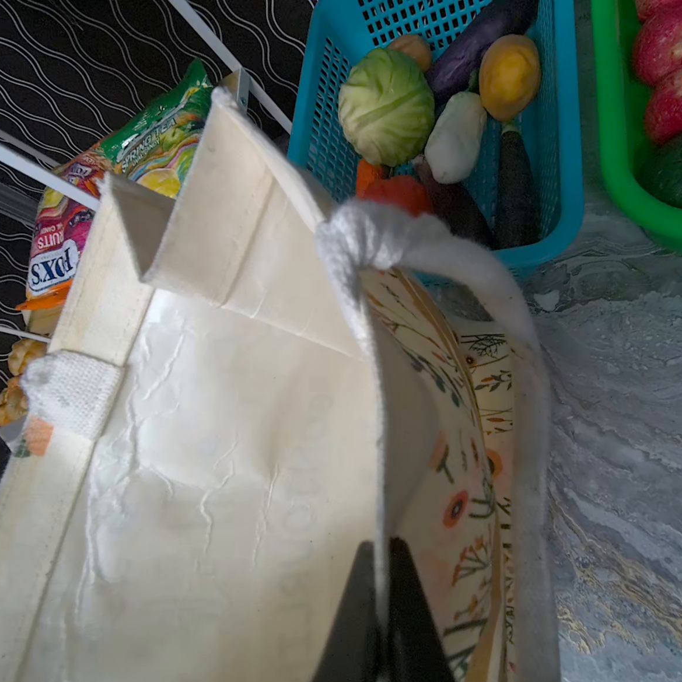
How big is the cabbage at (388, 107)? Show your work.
Actual span ≈ 9.2 cm
Edges: (338, 107), (433, 107)
Apparent span = 433 − 338 = 95 px
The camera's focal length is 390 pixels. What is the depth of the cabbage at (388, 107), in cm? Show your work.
Depth = focal length × actual span ÷ apparent span = 390 × 9.2 ÷ 95 = 37.8 cm
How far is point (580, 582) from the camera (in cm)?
28.7
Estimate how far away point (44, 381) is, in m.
0.20
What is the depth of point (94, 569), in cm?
20.9
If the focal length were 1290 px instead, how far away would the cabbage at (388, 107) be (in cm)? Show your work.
Depth = focal length × actual span ÷ apparent span = 1290 × 9.2 ÷ 95 = 124.9 cm
